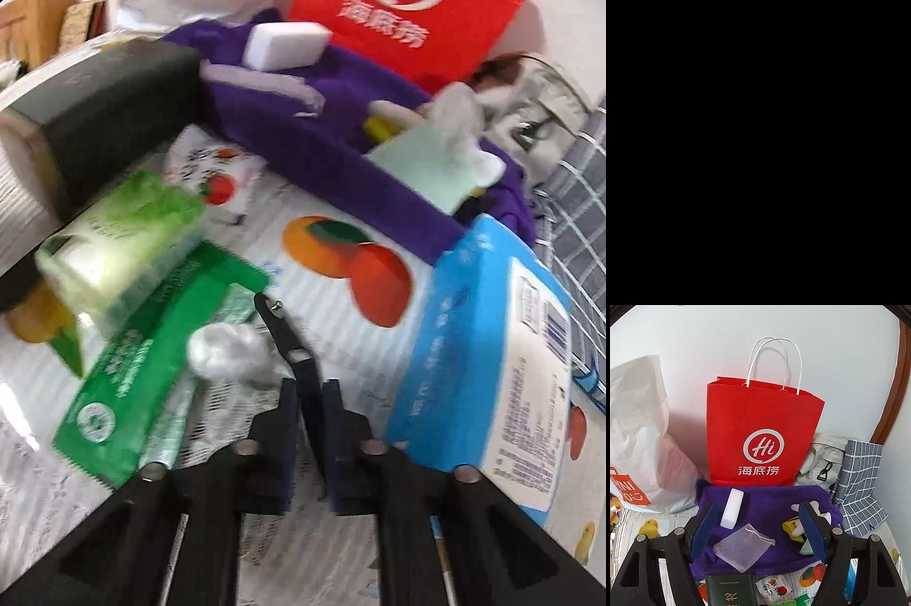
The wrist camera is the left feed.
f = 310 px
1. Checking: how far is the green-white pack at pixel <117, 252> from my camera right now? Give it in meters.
0.102 m
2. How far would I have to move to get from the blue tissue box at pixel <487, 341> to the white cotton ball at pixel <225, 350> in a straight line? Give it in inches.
4.0 in
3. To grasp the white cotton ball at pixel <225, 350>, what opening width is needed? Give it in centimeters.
2.2 cm
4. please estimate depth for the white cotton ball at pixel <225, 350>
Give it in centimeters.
11.4 cm
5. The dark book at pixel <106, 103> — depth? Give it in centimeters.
10.0 cm
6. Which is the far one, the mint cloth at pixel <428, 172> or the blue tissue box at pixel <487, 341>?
the mint cloth
